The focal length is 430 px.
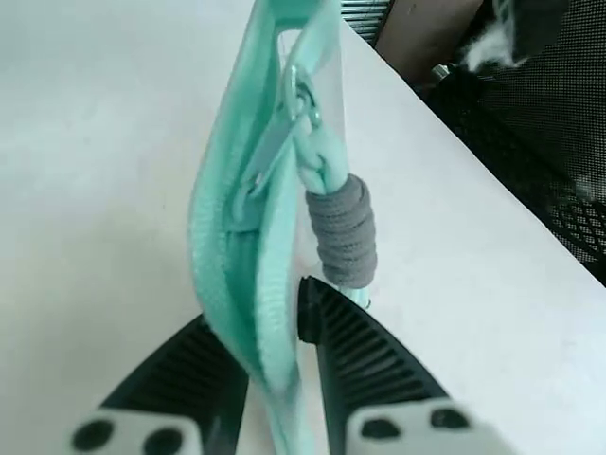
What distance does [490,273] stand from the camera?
38.4 cm

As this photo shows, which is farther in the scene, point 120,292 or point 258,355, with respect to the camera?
point 120,292

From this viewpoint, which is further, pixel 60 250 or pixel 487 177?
pixel 487 177

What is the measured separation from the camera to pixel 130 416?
76 millimetres

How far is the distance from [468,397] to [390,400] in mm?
256

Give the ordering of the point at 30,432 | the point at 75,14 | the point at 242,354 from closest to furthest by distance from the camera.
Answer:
the point at 242,354 → the point at 30,432 → the point at 75,14

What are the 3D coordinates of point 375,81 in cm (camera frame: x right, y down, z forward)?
(6.9, -16.3, 47.9)

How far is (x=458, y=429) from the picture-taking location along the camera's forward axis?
73mm

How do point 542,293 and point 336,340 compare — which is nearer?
point 336,340

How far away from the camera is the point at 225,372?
0.096m

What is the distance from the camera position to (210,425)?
0.082m

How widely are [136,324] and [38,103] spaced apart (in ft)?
0.569

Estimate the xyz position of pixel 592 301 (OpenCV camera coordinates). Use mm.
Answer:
(271, 72, 418)

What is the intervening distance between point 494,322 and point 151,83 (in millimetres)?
341

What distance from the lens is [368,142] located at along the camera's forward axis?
417 millimetres

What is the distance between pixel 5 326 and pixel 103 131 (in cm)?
14.7

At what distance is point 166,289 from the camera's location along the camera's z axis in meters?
0.260

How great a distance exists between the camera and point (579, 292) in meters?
0.419

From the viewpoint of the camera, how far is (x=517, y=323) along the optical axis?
0.364 m

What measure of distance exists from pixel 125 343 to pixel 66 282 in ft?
0.158

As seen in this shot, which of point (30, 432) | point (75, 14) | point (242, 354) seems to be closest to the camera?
point (242, 354)

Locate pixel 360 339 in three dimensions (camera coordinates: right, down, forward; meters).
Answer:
(0.011, 0.027, 0.105)

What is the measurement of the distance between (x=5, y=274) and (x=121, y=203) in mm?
76
